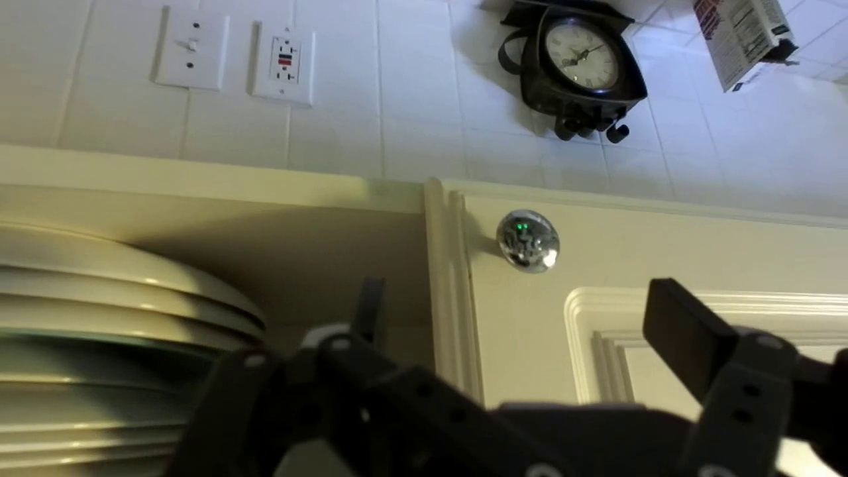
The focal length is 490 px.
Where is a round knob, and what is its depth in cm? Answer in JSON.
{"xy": [528, 241], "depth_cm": 21.7}
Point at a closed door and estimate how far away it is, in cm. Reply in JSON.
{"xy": [523, 358], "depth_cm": 21.0}
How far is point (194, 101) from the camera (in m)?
0.546
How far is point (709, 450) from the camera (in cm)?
7.3
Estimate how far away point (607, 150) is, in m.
0.712
